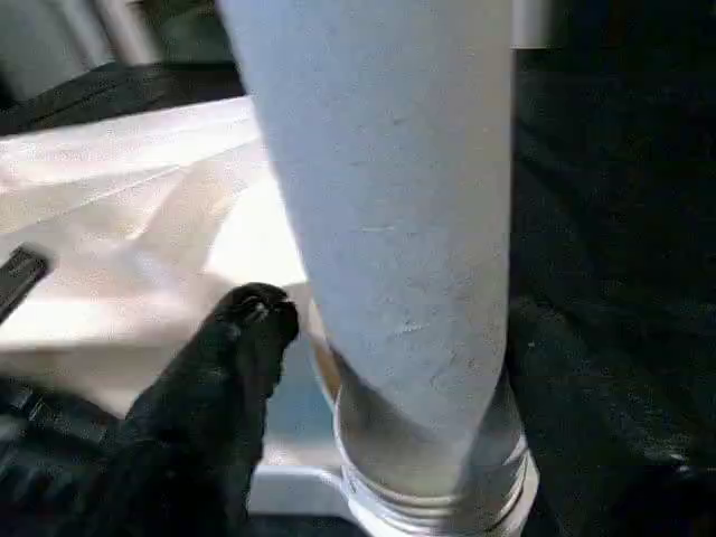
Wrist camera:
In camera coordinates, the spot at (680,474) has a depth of 5.5 centimetres.
